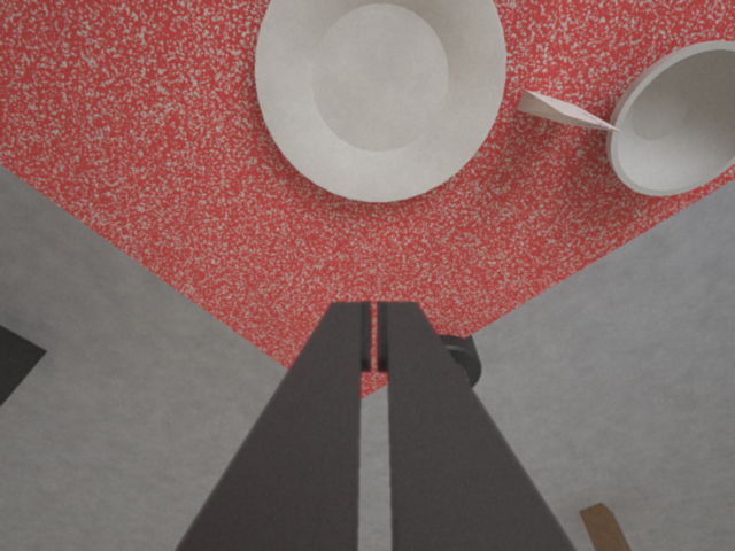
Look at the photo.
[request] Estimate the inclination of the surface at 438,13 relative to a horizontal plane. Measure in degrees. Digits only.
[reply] 24
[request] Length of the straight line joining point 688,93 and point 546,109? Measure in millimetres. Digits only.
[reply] 137
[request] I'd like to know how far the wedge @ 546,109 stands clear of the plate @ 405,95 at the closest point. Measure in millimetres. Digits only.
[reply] 20
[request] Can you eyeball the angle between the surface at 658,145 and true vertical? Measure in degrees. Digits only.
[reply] 60
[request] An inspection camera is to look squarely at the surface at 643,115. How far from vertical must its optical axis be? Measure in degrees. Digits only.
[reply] 0
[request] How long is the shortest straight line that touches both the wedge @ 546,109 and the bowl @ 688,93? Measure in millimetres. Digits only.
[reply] 15
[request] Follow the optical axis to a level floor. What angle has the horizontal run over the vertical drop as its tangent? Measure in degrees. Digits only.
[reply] 34
